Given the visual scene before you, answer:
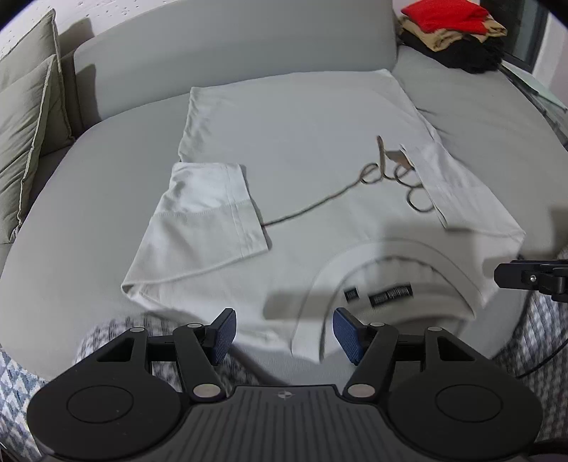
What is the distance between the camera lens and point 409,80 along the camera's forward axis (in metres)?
0.435

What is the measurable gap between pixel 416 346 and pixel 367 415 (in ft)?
0.151

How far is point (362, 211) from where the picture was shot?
0.251 m

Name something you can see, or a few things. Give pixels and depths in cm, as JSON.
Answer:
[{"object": "grey sofa", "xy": [105, 178], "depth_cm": 35.2}]

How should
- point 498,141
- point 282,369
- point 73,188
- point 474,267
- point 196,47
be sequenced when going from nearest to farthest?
point 282,369 < point 474,267 < point 498,141 < point 73,188 < point 196,47

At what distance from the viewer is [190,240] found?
244 mm

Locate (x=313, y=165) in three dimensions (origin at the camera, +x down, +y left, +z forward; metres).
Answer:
(-0.104, -0.033, 0.307)

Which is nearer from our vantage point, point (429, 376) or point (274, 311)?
point (429, 376)

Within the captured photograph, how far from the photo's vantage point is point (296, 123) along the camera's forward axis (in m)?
0.372

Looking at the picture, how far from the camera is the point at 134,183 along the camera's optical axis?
330mm

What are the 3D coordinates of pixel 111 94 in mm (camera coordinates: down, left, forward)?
(-411, 459, 489)

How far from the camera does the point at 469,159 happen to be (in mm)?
308

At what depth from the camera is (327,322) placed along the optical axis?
7.47 inches

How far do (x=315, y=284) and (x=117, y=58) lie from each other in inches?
28.60

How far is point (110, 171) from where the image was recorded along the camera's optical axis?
1.181ft

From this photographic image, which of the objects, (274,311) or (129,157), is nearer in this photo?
(274,311)

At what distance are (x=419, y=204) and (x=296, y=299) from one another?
0.546 feet

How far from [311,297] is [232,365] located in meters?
0.079
